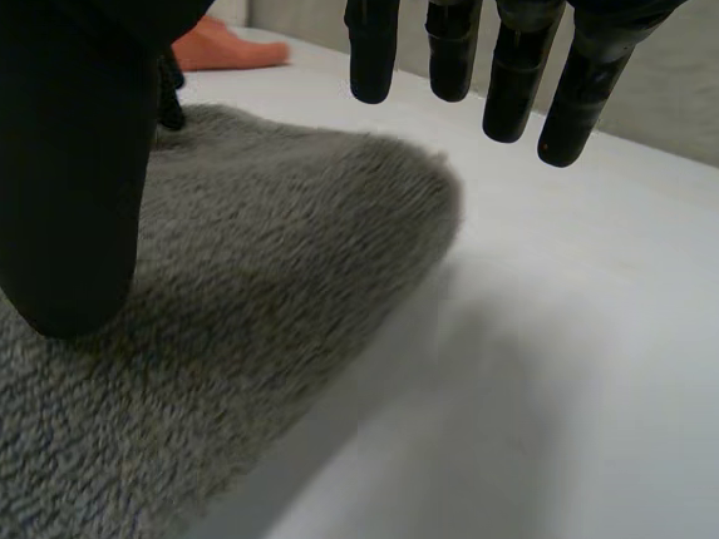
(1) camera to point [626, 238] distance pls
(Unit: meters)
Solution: 0.329 meters, roughly.
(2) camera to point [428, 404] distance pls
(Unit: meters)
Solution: 0.182 meters, roughly.
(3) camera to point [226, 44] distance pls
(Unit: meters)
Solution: 0.540 meters, roughly.
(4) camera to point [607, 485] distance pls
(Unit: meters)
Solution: 0.161 meters, roughly.
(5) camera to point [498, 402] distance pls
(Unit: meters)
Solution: 0.187 meters, roughly.
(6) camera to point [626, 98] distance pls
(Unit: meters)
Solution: 0.571 meters, roughly.
